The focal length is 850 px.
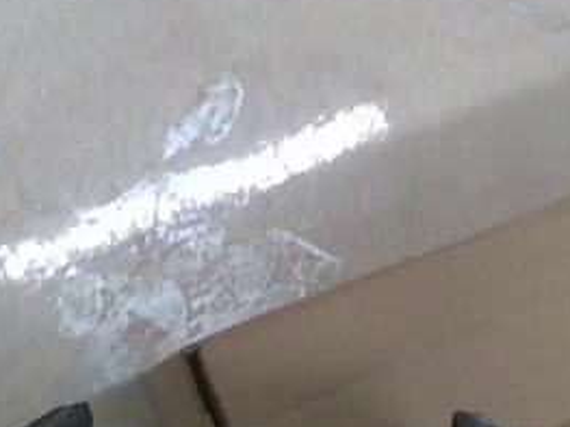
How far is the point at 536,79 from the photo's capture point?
293 millimetres

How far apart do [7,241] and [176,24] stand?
0.268ft

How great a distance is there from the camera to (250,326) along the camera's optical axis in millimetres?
160

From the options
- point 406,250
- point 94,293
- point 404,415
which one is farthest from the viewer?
point 406,250

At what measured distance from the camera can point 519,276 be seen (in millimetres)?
175

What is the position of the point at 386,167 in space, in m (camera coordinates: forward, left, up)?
(0.273, -0.033, 0.014)

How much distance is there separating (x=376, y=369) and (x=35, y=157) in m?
0.128

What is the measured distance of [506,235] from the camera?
0.176 meters

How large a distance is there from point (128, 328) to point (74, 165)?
49 mm

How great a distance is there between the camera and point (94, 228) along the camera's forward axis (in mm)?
246

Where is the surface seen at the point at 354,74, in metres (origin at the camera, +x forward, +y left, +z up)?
(0.275, -0.022, 0.044)

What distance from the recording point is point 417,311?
0.550 feet

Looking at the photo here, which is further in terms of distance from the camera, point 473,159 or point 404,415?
point 473,159

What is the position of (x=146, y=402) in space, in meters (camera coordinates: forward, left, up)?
(0.242, 0.040, -0.055)

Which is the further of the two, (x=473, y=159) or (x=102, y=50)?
(x=473, y=159)

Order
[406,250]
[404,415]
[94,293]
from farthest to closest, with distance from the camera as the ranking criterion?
1. [406,250]
2. [94,293]
3. [404,415]

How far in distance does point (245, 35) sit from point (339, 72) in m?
0.032

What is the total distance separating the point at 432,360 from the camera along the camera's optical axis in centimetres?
16.6

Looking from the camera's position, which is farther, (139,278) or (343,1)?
(343,1)

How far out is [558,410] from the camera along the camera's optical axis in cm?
17.2

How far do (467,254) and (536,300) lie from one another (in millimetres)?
18

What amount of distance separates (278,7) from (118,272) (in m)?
0.097

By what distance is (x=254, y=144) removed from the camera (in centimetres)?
26.2
